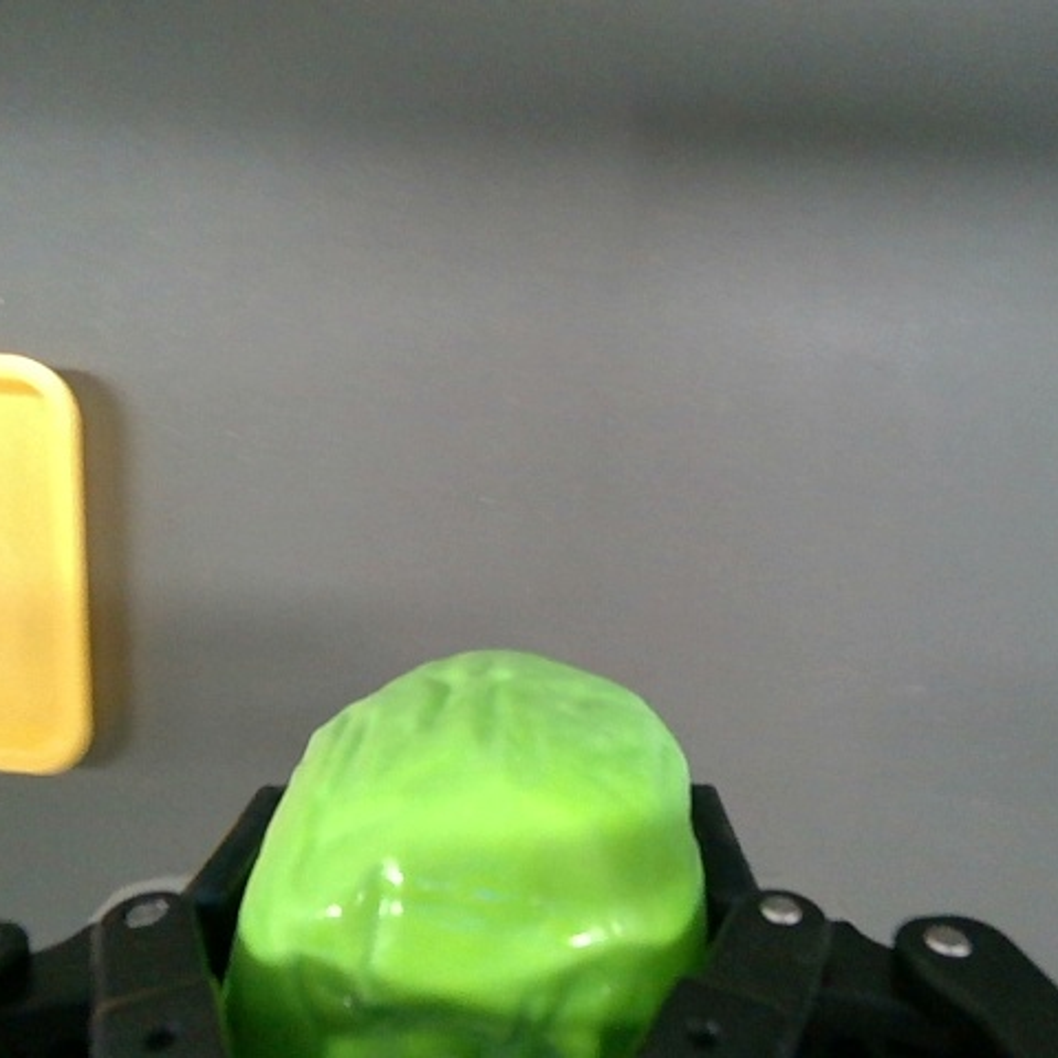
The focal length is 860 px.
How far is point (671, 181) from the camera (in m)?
0.497
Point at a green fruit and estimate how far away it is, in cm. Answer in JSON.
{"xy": [472, 849], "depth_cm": 10.9}
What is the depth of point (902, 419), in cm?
51.0
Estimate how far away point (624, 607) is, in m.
0.536
